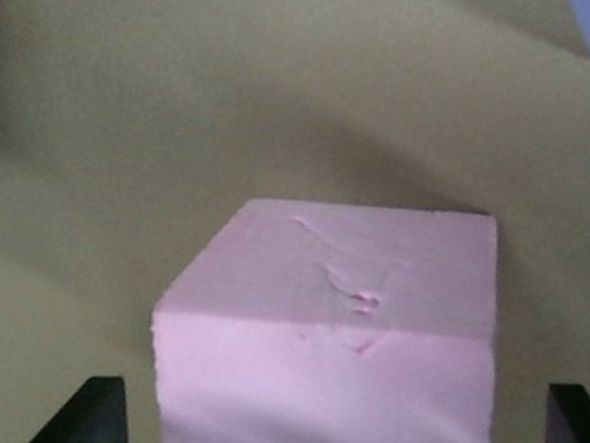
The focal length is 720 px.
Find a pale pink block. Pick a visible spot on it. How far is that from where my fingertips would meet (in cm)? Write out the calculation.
Where the fingertips would meet: pixel (337, 418), depth ≈ 16.4 cm
Pale pink block: pixel (325, 360), depth ≈ 12.8 cm
Ahead = object depth - fingertip depth = 12.8 - 16.4 = -3.6 cm
Right of the fingertips ≈ 0.0 cm
Down from the fingertips ≈ -2.4 cm
Total distance = √(ahead² + right² + down²) = √((-3.6)² + 0.0² + (-2.4)²) = 4.3 cm
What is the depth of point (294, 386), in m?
0.130
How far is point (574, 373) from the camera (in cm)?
18.8
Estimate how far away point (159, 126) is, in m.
0.183
